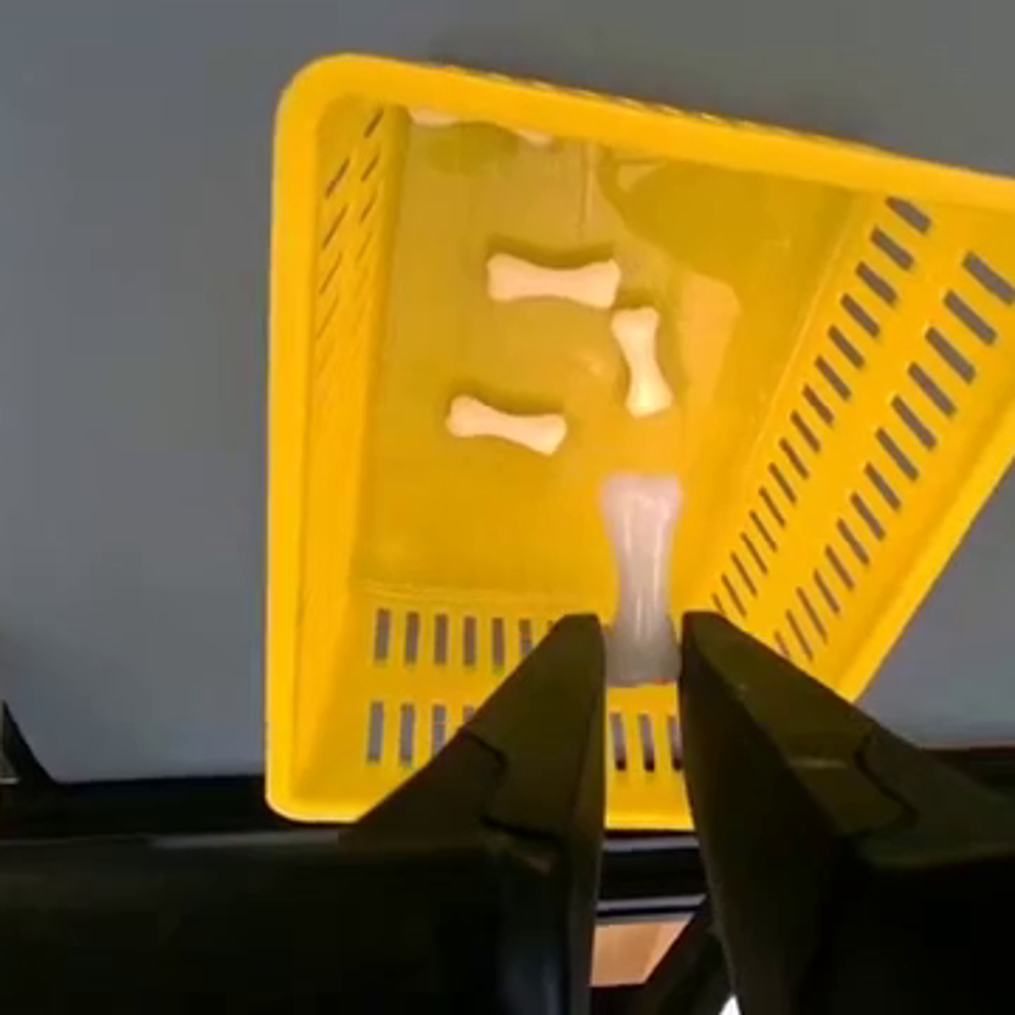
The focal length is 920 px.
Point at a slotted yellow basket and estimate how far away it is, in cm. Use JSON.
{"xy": [649, 452], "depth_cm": 21.0}
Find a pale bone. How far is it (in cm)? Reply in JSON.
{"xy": [638, 579], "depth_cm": 11.0}
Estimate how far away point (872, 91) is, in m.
0.162
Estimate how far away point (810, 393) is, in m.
0.192
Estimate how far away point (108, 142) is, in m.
0.158
